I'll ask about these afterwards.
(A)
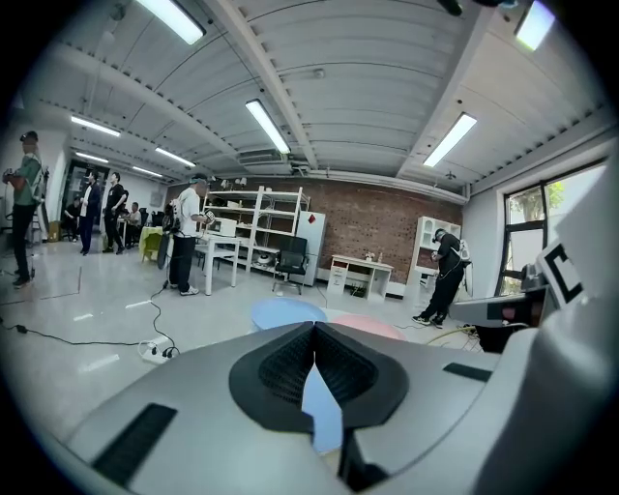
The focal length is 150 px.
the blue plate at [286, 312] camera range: 0.48 m
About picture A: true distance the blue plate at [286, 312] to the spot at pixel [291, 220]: 3.14 m
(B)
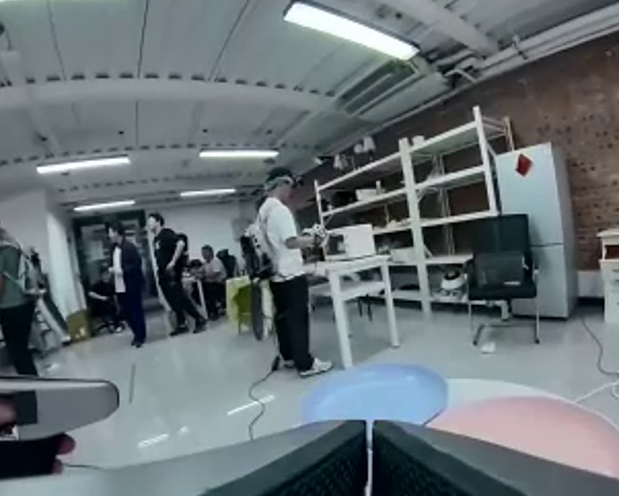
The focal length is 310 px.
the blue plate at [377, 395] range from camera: 0.48 m
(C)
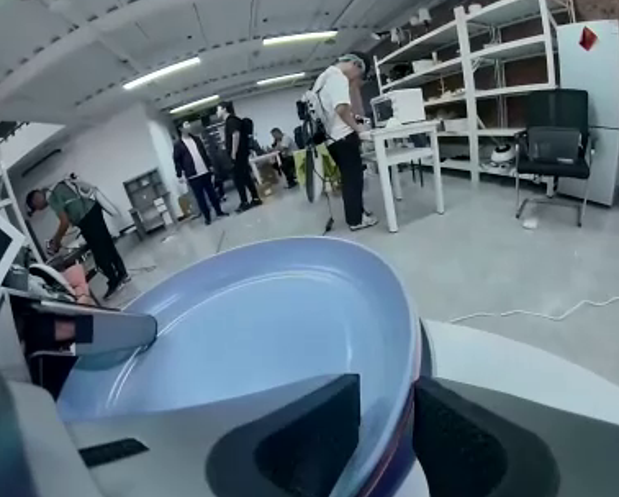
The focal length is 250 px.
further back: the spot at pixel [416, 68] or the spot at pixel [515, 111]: the spot at pixel [416, 68]
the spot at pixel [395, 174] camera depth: 2.46 m
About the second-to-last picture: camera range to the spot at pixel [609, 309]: 1.64 m
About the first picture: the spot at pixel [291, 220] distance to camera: 3.45 m
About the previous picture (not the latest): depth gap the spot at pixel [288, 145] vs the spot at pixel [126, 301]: 1.51 m
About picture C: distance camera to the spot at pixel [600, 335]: 0.48 m
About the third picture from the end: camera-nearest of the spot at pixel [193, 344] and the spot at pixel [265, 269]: the spot at pixel [193, 344]
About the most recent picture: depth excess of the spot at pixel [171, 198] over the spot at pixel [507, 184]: 3.54 m
